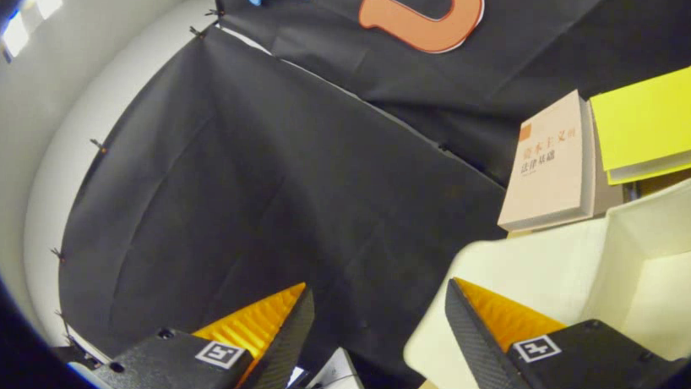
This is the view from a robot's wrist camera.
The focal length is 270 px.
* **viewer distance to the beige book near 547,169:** 34.1cm.
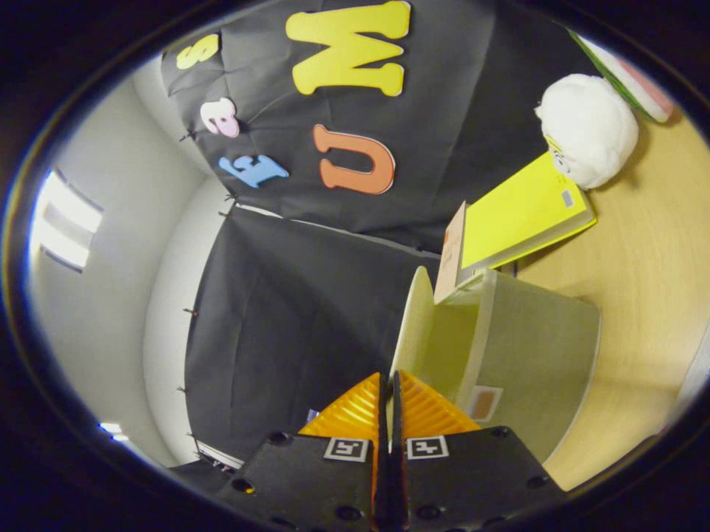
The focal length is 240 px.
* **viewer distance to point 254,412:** 95.4cm.
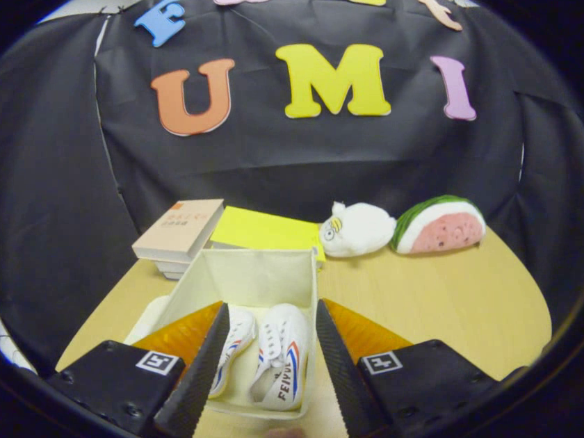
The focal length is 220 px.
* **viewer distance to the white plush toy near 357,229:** 49.5cm.
